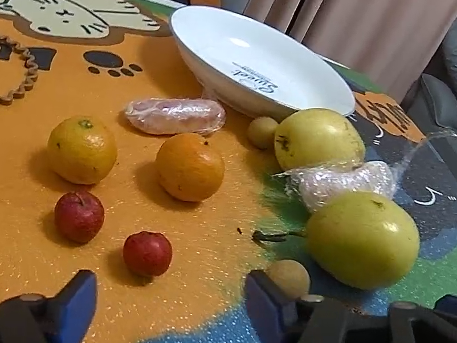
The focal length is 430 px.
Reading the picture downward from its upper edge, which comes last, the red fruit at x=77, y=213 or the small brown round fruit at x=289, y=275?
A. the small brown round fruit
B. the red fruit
A.
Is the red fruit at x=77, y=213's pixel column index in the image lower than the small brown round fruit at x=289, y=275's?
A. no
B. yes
B.
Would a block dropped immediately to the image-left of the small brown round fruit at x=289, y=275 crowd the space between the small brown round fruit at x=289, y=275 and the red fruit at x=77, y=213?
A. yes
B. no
A.
